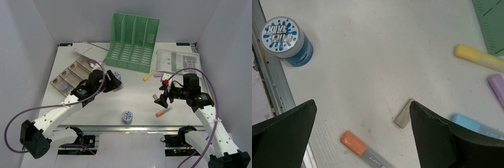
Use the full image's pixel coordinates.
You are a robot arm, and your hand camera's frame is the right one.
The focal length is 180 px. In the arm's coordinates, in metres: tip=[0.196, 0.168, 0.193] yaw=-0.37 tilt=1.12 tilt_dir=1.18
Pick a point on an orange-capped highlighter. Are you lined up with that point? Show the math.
Orange-capped highlighter: pixel (369, 156)
Where the gripper would land if lowered straight down: (362, 116)
Gap right in the picture ≈ 0.011 m
Gap up in the picture ≈ -0.065 m
Picture right, in the arm's axes = (cos(yaw), sin(yaw)) = (cos(-0.37), sin(-0.37)) = (0.932, -0.362)
Picture up, in the arm's axes = (-sin(yaw), cos(yaw)) = (0.362, 0.932)
Move = gap right · picture right + gap up · picture up = 0.011 · (0.932, -0.362) + (-0.065) · (0.362, 0.932) = (-0.013, -0.065) m
New position = tip + move = (0.196, 0.168) + (-0.013, -0.065) = (0.183, 0.103) m
Length of the move = √((-0.013)² + (-0.065)²) = 0.066 m
Lined up (within 0.02 m)? 0.066 ≥ 0.02, so no
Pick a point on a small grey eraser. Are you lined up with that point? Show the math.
Small grey eraser: pixel (404, 114)
Where the gripper would land if lowered straight down: (362, 116)
Gap right in the picture ≈ 0.072 m
Gap up in the picture ≈ 0.004 m
Picture right, in the arm's axes = (cos(yaw), sin(yaw)) = (cos(-0.37), sin(-0.37)) = (0.932, -0.362)
Picture up, in the arm's axes = (-sin(yaw), cos(yaw)) = (0.362, 0.932)
Move = gap right · picture right + gap up · picture up = 0.072 · (0.932, -0.362) + 0.004 · (0.362, 0.932) = (0.069, -0.022) m
New position = tip + move = (0.196, 0.168) + (0.069, -0.022) = (0.265, 0.146) m
Length of the move = √(0.069² + (-0.022)²) = 0.072 m
Lined up (within 0.02 m)? 0.072 ≥ 0.02, so no
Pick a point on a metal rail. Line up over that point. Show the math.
Metal rail: pixel (267, 80)
Where the gripper would land if lowered straight down: (362, 116)
Gap right in the picture ≈ -0.184 m
Gap up in the picture ≈ 0.066 m
Picture right, in the arm's axes = (cos(yaw), sin(yaw)) = (cos(-0.37), sin(-0.37)) = (0.932, -0.362)
Picture up, in the arm's axes = (-sin(yaw), cos(yaw)) = (0.362, 0.932)
Move = gap right · picture right + gap up · picture up = -0.184 · (0.932, -0.362) + 0.066 · (0.362, 0.932) = (-0.148, 0.128) m
New position = tip + move = (0.196, 0.168) + (-0.148, 0.128) = (0.048, 0.296) m
Length of the move = √((-0.148)² + 0.128²) = 0.196 m
Lined up already (within 0.02 m)? 0.196 ≥ 0.02, so no
